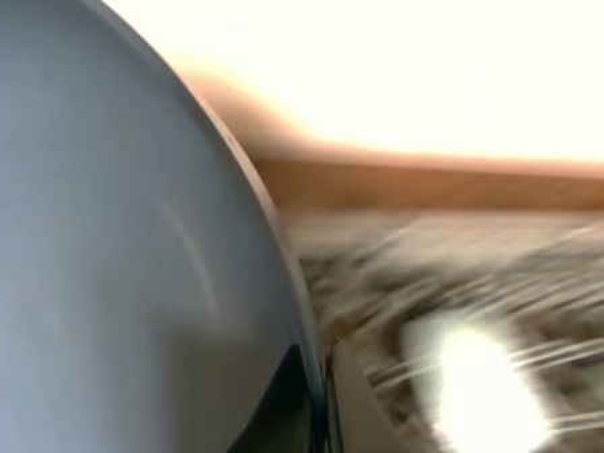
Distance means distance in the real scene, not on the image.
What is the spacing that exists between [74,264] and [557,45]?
0.435 m

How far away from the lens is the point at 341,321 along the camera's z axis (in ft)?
1.314

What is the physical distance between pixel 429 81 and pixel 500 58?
2.61 inches

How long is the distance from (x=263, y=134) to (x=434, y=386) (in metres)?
0.289

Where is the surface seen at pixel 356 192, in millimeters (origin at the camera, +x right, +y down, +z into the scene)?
(61, -38, 487)

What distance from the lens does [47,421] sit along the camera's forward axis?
0.431ft

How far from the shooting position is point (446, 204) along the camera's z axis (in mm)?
507

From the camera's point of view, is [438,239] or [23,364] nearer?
[23,364]

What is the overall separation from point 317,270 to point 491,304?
0.180 m

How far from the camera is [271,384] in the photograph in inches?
3.04

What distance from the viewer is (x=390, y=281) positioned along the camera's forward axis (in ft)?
1.404

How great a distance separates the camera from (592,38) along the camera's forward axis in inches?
15.32

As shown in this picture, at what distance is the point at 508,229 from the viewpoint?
1.314ft

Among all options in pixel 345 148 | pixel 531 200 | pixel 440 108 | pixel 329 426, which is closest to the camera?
pixel 329 426

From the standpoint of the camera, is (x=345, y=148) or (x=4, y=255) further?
(x=345, y=148)

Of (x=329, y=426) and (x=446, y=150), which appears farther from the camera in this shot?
(x=446, y=150)

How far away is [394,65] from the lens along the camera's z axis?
0.386 metres

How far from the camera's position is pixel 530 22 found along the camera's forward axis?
364 mm

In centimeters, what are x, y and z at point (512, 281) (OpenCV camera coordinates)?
(21.7, 5.6, 44.4)

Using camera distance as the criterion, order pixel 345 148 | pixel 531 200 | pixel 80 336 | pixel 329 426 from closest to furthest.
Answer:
pixel 329 426 < pixel 80 336 < pixel 345 148 < pixel 531 200

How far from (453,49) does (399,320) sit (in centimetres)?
25.1

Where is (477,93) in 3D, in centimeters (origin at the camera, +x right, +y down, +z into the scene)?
(17.7, -13.3, 43.2)

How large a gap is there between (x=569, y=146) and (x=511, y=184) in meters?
0.085
